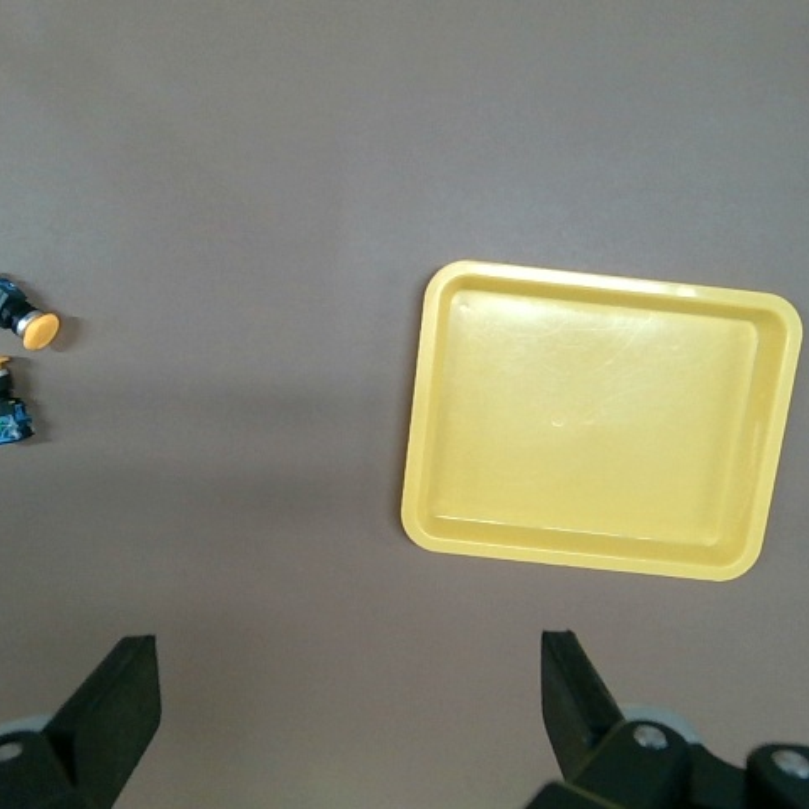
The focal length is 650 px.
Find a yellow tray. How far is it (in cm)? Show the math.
Location: (600, 418)
Endpoints: (413, 402), (783, 442)
Apparent size = √((783 − 413)² + (442 − 402)²) = 372 px
Physical size ≈ 33.5 cm
Depth = focal length × physical size / apparent size = 650 × 33.5 / 372 = 58.5 cm
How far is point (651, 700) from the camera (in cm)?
64.4
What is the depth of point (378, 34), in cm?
56.3
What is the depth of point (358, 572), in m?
0.632
